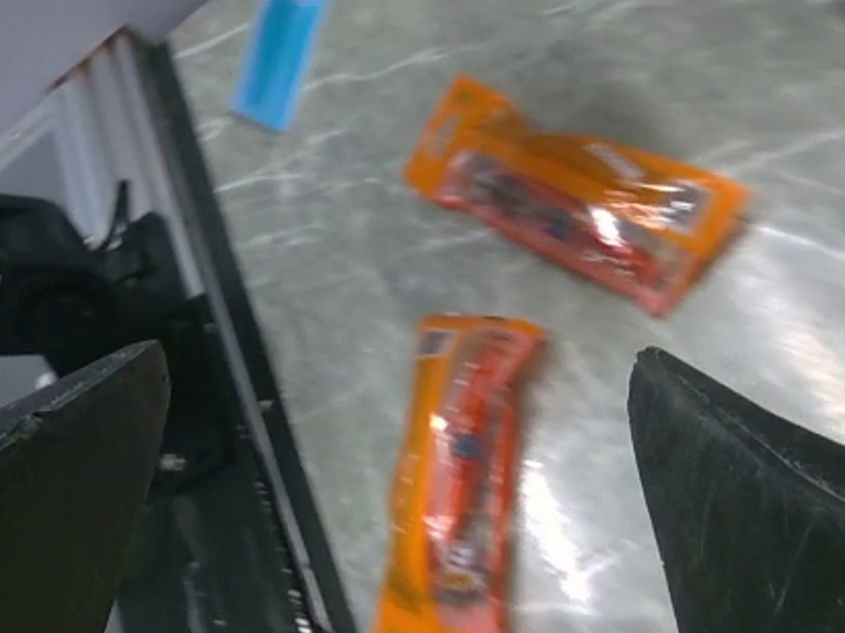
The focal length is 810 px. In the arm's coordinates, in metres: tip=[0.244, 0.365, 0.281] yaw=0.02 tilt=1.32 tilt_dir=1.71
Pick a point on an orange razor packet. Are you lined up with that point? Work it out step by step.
Orange razor packet: at (636, 218)
Spot straight below the gripper: (674, 519)
Offset right in the image ≈ 0.004 m
Offset up in the image ≈ 0.140 m
Image right, in the arm's axes = (cos(yaw), sin(yaw)) = (cos(0.02), sin(0.02)) = (1.000, 0.020)
Image up, in the arm's axes = (-sin(yaw), cos(yaw)) = (-0.020, 1.000)
Move = offset right × image right + offset up × image up = 0.004 × (1.000, 0.020) + 0.140 × (-0.020, 1.000) = (0.001, 0.140) m
Target = tip + move = (0.244, 0.365) + (0.001, 0.140) = (0.245, 0.505) m
Distance to move = √(0.001² + 0.140²) = 0.140 m
Lined up (within 0.02 m)? 0.140 ≥ 0.02, so no
